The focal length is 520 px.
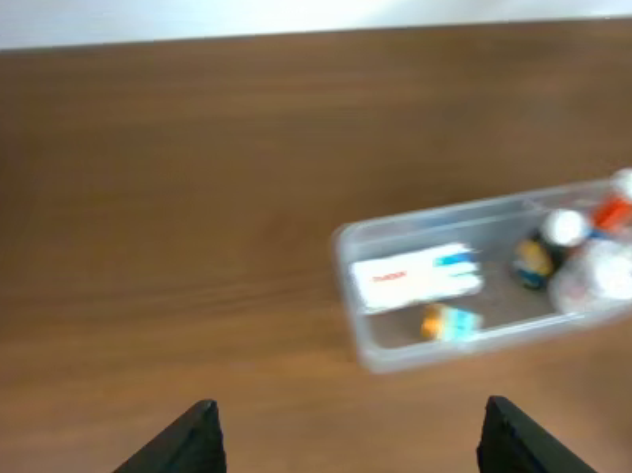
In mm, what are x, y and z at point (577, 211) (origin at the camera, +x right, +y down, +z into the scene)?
(272, -26, 513)

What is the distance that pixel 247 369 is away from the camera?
1.684 ft

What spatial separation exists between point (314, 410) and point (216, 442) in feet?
1.38

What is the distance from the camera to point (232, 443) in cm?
48.0

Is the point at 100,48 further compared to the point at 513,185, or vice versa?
the point at 100,48

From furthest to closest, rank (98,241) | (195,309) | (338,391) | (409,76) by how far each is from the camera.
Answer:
(409,76)
(98,241)
(195,309)
(338,391)

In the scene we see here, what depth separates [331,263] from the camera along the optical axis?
0.57m

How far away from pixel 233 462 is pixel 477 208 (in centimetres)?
33.3

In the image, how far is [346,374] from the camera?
50.9 cm

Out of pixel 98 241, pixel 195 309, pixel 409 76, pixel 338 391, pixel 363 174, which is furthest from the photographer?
pixel 409 76

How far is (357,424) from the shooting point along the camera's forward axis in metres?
0.48

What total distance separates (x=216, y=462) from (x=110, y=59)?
2.399 ft

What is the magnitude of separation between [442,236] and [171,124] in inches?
14.48

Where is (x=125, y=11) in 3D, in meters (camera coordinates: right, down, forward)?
(-0.254, -0.303, 0.716)

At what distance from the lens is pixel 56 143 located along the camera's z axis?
0.65 metres

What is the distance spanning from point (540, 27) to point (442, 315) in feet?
1.73

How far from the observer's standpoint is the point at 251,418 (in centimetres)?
49.0

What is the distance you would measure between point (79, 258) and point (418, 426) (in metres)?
0.40

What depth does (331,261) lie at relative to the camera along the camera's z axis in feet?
1.87

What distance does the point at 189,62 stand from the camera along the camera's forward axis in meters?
0.72

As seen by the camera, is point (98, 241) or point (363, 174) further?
point (363, 174)

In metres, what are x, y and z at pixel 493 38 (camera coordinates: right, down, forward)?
(0.264, -0.294, 0.745)

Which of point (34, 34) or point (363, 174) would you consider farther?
point (34, 34)
